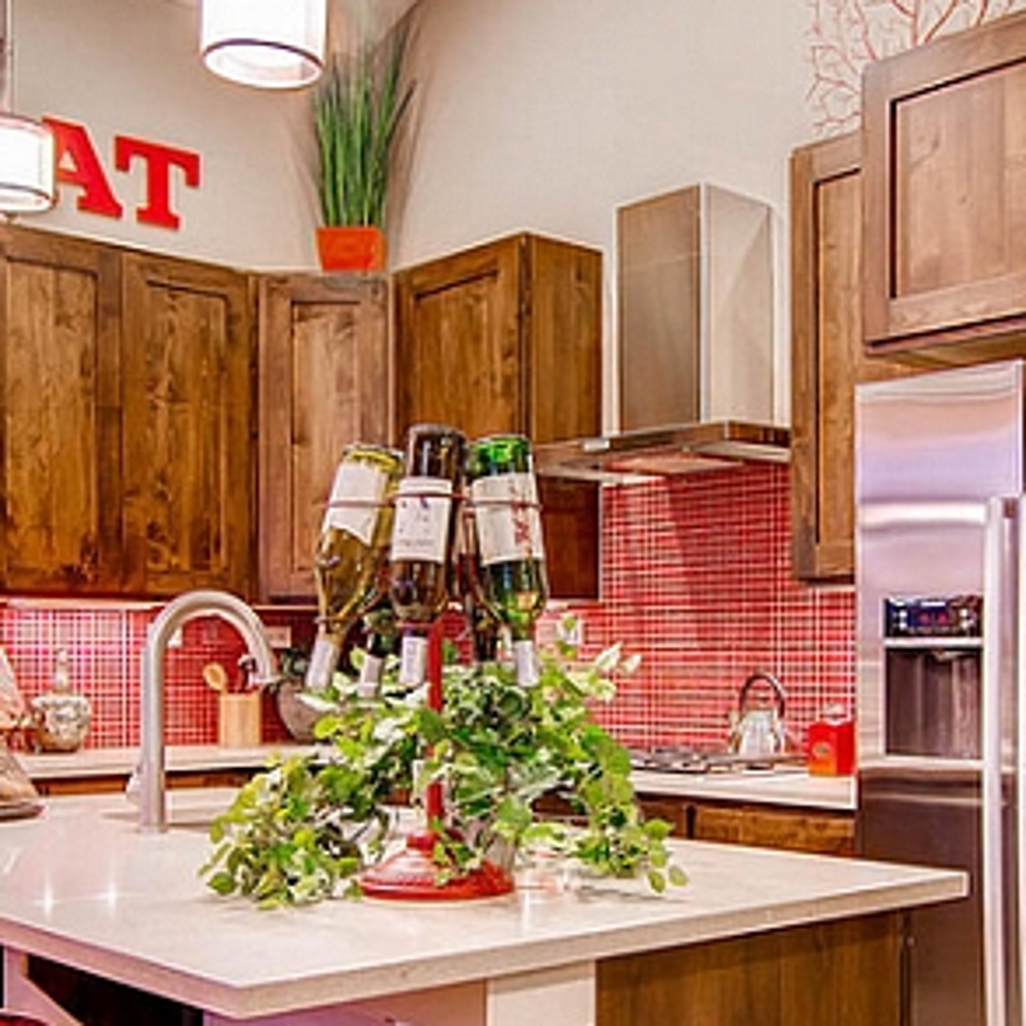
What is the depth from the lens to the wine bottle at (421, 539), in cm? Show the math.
Edges: (431, 425), (410, 685)
Real size across the view ~ 31.9 cm
Size in pixels = sqrt((431 - 410)**2 + (685 - 425)**2) = 261 px
Focal length ~ 1620 px
Distance = focal length * real size / size in pixels = 1620 * 31.9 / 261 = 198.0 cm
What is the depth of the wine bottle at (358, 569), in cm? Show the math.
Edges: (358, 444), (323, 694)
Real size across the view ~ 31.8 cm
Size in pixels = sqrt((358 - 323)**2 + (694 - 444)**2) = 252 px
Distance = focal length * real size / size in pixels = 1620 * 31.8 / 252 = 204.4 cm
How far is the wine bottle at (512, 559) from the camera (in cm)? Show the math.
Edges: (496, 435), (524, 682)
Real size across the view ~ 30.4 cm
Size in pixels = sqrt((524 - 496)**2 + (682 - 435)**2) = 249 px
Distance = focal length * real size / size in pixels = 1620 * 30.4 / 249 = 197.8 cm
